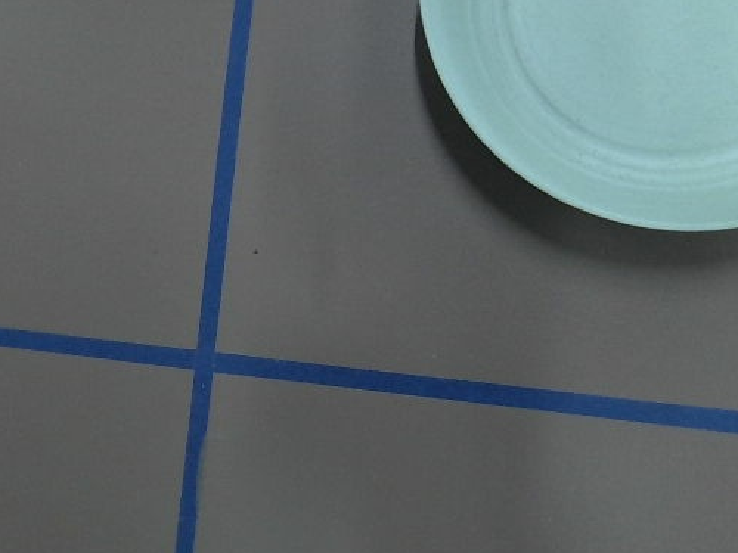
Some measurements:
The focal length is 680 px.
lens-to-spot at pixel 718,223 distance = 28 cm
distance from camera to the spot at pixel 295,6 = 35 cm
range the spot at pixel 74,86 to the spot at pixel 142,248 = 10 cm
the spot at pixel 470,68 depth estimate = 31 cm
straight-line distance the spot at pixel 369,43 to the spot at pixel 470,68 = 6 cm
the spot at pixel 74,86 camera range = 37 cm
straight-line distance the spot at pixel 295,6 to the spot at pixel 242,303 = 15 cm
